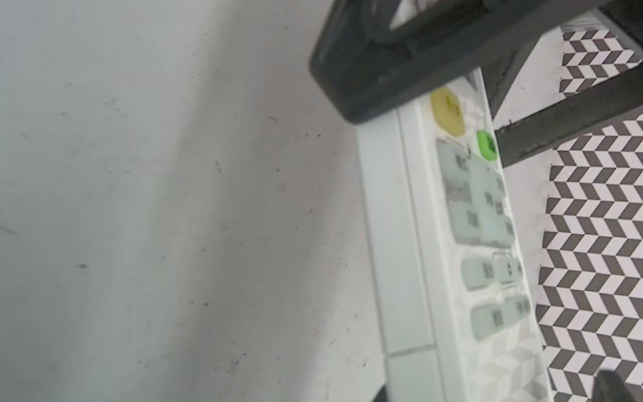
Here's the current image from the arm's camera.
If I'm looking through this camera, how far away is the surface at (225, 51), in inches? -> around 7.6 inches
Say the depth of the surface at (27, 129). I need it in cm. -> around 15.3 centimetres
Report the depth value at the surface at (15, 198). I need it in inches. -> around 6.1 inches
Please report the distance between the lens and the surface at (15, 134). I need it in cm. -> around 15.2 centimetres
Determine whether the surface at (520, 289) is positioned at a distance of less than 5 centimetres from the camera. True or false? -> false
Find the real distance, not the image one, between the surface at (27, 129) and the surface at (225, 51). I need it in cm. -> around 6.5 centimetres
